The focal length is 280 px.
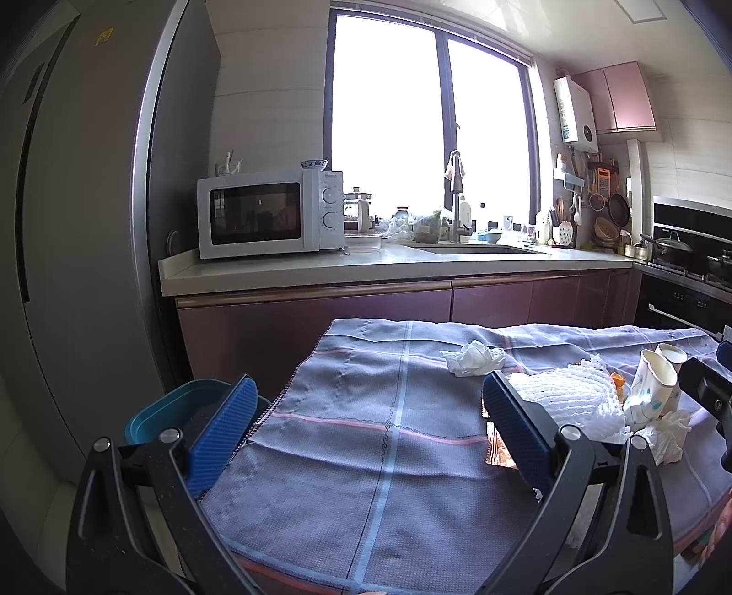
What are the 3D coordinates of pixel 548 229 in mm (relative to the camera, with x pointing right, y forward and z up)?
(1150, 1509, 423)

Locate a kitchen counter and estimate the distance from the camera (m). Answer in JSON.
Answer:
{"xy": [366, 270], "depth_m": 0.659}

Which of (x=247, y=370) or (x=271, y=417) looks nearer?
(x=271, y=417)

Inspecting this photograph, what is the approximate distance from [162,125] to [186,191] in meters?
0.273

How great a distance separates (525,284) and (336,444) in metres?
0.824

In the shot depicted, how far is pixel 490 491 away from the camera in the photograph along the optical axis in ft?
0.529

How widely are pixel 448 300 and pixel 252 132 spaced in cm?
101.2

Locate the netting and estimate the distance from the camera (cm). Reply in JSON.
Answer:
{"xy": [567, 396], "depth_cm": 15.1}

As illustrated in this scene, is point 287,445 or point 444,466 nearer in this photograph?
point 444,466

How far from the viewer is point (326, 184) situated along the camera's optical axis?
2.535 ft

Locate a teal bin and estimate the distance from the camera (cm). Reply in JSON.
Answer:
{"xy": [182, 409], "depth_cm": 33.8}

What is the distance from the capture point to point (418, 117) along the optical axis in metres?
1.257

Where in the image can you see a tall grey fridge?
[82,206]

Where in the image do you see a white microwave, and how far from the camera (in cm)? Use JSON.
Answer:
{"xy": [270, 212], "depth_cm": 74.3}

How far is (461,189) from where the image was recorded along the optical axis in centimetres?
99.9

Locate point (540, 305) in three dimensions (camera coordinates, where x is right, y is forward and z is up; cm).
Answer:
(60.6, 86.8, -3.5)

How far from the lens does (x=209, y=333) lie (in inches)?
23.17

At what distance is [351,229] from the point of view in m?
1.092

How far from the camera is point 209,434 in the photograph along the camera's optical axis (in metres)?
0.071

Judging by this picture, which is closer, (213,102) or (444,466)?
(444,466)

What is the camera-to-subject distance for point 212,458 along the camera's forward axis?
0.228 ft

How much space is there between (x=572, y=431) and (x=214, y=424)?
0.114 m
